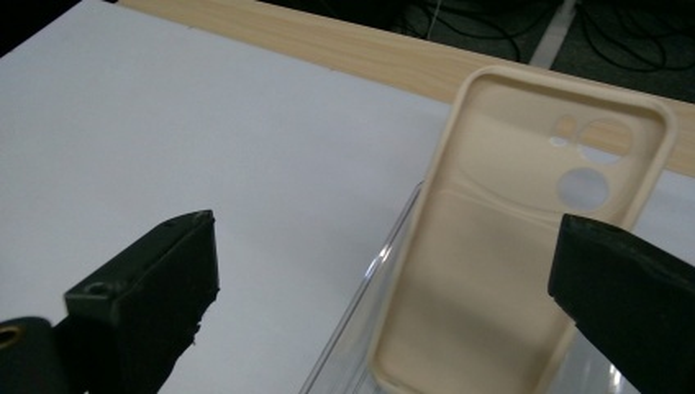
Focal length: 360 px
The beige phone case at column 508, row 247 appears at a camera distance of 16.7cm.
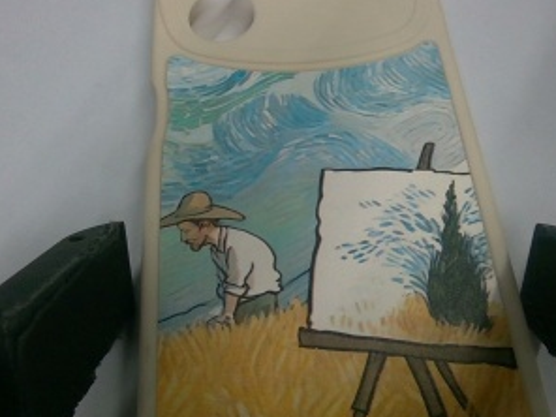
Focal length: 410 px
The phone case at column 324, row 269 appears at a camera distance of 8.7cm.
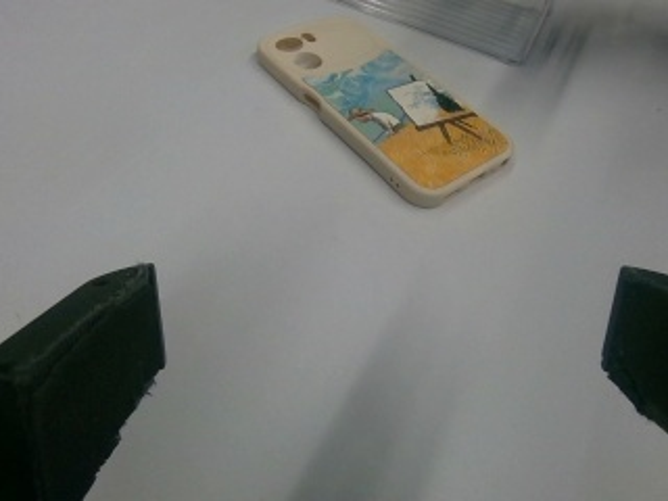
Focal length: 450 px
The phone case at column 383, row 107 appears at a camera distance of 26.7cm.
